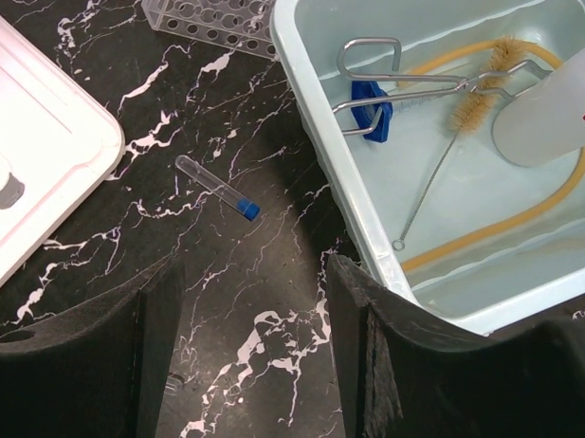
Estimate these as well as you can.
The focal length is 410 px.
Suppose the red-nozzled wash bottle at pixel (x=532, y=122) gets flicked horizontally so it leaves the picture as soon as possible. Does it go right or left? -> Right.
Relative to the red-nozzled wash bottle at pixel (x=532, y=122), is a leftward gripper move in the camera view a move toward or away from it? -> Away from.
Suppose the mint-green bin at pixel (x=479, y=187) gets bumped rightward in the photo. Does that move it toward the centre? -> No.
